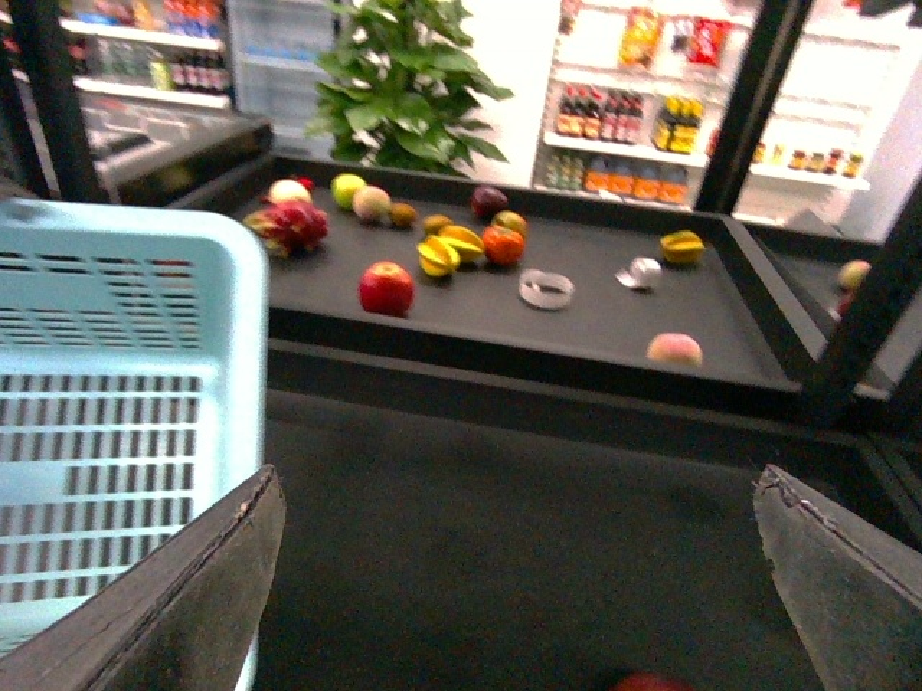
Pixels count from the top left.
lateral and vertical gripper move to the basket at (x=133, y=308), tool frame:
Left: 25 cm and down: 11 cm.
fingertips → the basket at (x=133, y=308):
41 cm.
